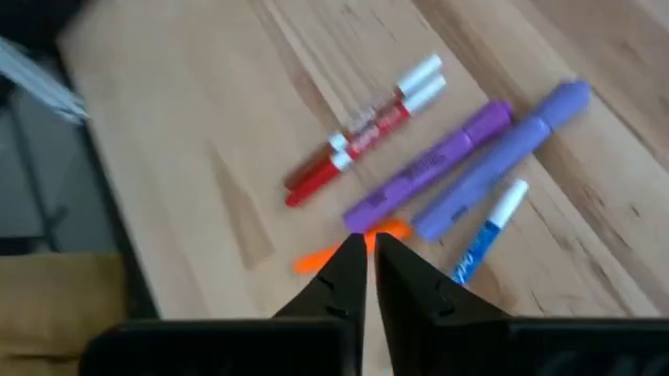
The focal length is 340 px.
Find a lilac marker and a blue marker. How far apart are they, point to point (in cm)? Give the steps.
Lilac marker: pixel (488, 121), depth ≈ 19.5 cm
Blue marker: pixel (509, 202), depth ≈ 19.7 cm
Difference across the image ≈ 4.8 cm
Depth difference = 19.7 - 19.5 = 0.2 cm
Straight-line distance = √(difference across the image² + depth difference²) = √(4.8² + 0.2²) = 4.8 cm
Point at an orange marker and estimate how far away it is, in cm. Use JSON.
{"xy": [307, 265], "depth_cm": 24.4}
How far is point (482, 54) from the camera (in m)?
0.212
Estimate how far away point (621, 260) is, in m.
0.178
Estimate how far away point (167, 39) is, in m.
0.322
